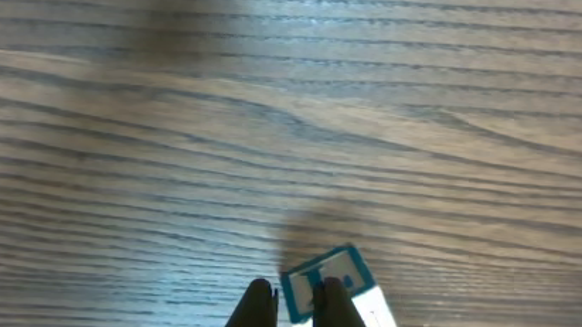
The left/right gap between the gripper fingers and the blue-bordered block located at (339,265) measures 0.018 metres to the right.
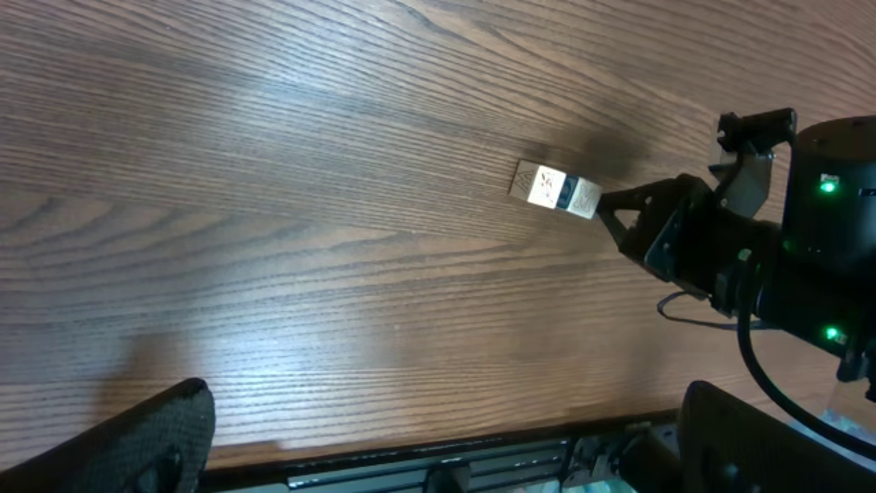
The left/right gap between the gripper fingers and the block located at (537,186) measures 0.078 metres to the right.
